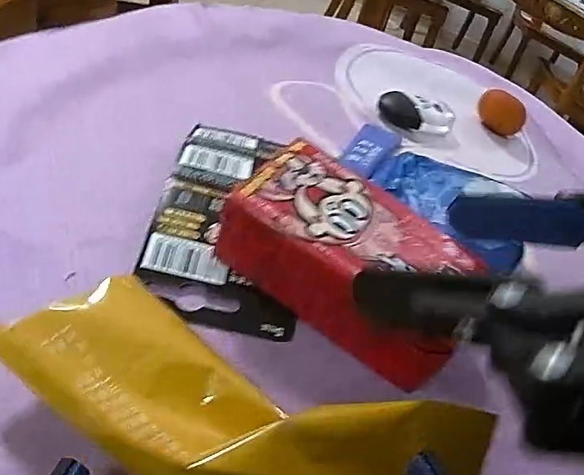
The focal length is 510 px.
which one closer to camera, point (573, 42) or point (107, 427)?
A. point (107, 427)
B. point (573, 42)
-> A. point (107, 427)
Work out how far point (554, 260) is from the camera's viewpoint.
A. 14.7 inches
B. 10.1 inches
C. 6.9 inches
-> B. 10.1 inches
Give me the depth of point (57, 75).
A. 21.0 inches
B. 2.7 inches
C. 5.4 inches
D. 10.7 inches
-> D. 10.7 inches
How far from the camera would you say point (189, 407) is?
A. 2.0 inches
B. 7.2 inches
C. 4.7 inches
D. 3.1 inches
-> C. 4.7 inches
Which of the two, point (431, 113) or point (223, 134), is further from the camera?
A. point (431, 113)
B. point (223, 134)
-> A. point (431, 113)
